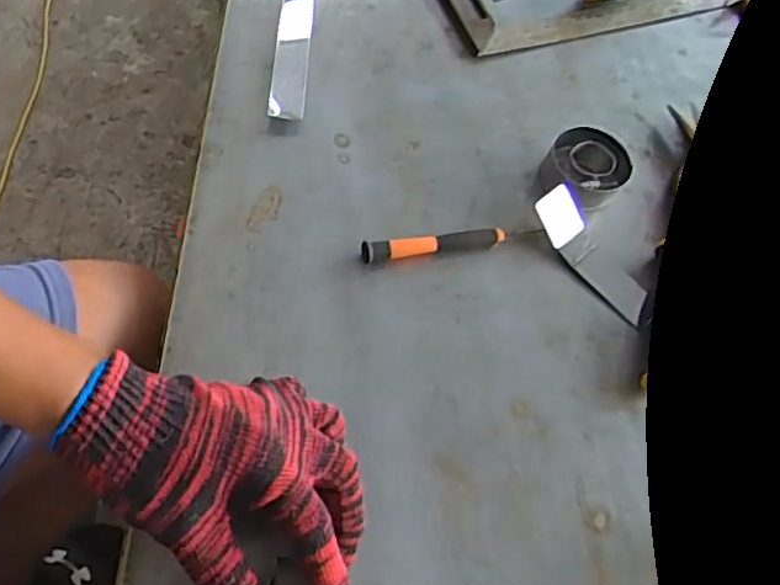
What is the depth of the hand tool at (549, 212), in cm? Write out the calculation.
Edge pixels: (364, 266), (579, 203)
True size across the line of sight: about 14.7 cm
Size in the image = sqrt((579 - 364)^2 + (266 - 203)^2) = 224 px
Focal length: about 700 px
Depth = focal length * true size / size in the image = 700 * 14.7 / 224 = 45.9 cm
